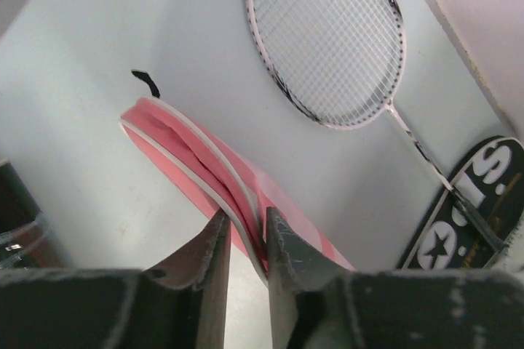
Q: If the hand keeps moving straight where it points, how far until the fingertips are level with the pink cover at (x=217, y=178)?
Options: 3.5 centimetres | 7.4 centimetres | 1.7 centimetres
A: 1.7 centimetres
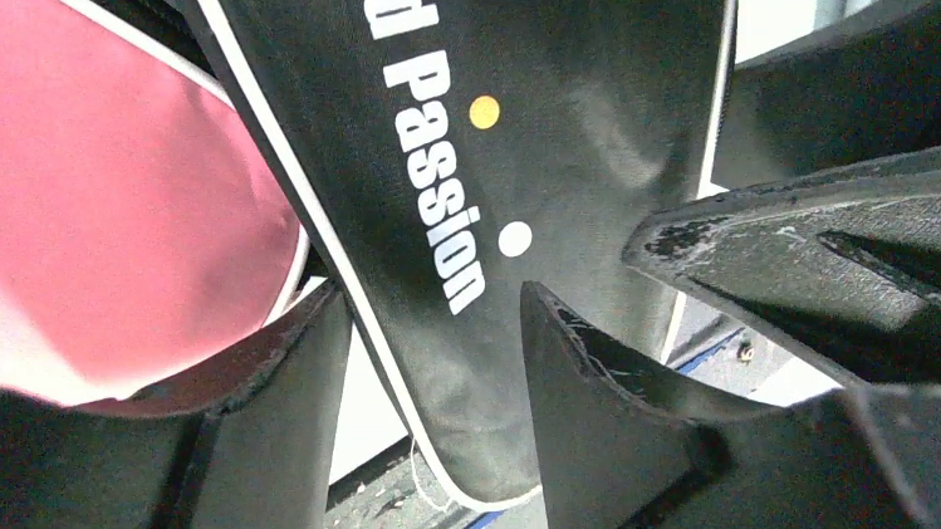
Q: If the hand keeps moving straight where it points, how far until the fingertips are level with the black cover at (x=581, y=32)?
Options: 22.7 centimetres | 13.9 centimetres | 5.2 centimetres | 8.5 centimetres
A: 5.2 centimetres
